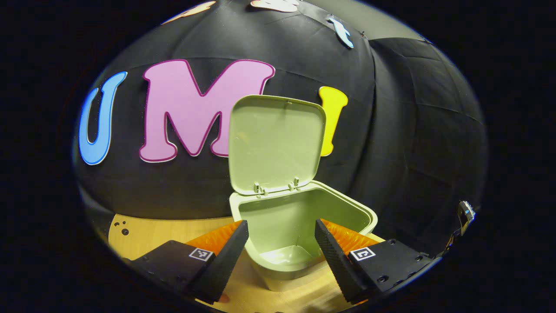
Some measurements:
Taking depth into account, pixel 339,74 and pixel 218,77 are 448 mm apart.
The photo places pixel 355,83 at a depth of 462 mm.
The photo places pixel 314,72 at a depth of 371 mm.
Along the camera's viewing axis, pixel 339,74 is 412 mm out.
